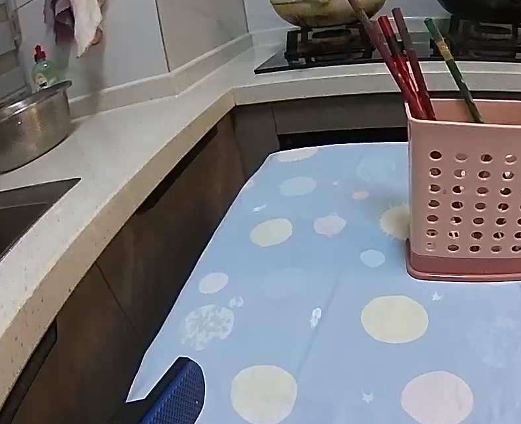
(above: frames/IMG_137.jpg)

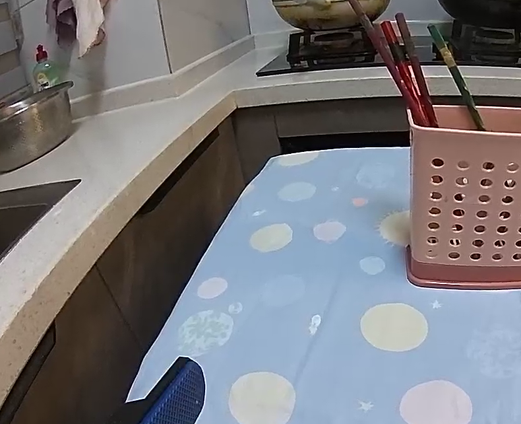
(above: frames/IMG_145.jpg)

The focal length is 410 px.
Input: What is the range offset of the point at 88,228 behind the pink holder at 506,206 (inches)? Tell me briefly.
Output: Looks like 6.5 in.
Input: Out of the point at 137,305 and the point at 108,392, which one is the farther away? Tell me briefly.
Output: The point at 137,305 is the farther one.
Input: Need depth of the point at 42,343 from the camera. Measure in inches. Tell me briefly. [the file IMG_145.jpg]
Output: The camera is 13.8 in from the point at 42,343.
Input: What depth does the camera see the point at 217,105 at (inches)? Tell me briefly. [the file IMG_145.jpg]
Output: Depth: 30.0 in.
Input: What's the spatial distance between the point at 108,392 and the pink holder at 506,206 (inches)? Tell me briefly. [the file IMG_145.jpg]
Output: My estimate is 18.9 in.
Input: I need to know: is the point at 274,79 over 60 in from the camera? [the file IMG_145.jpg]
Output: no
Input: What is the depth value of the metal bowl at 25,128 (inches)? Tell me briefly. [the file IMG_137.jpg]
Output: 28.7 in from the camera.
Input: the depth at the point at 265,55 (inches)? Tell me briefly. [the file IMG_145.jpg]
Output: I'd estimate 46.0 in.
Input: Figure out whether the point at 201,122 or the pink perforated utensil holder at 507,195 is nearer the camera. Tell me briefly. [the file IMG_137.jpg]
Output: It's the pink perforated utensil holder at 507,195.
